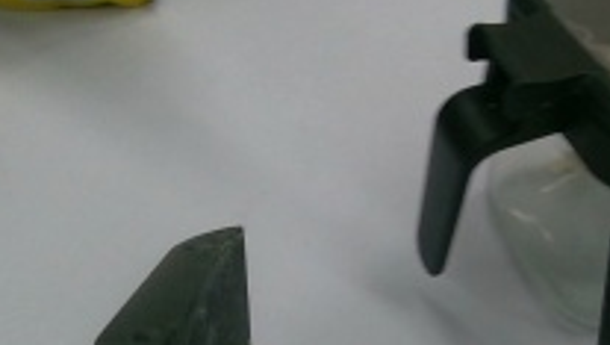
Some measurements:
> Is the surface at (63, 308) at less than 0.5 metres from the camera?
Yep.
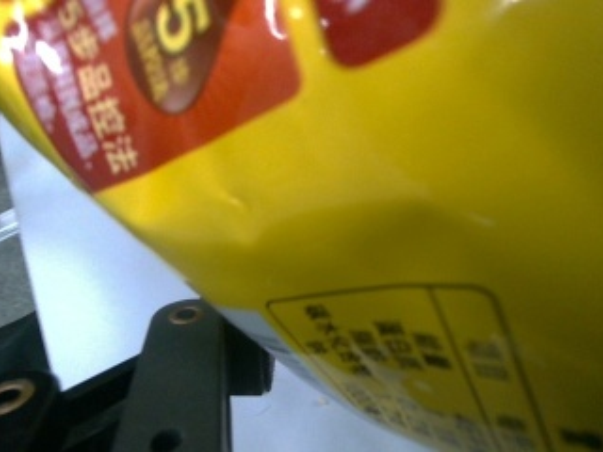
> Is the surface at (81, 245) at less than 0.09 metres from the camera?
Nope.
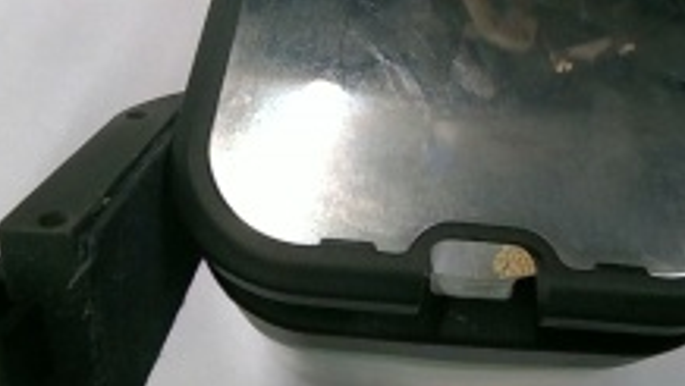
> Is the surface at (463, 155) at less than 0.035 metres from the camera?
Nope.
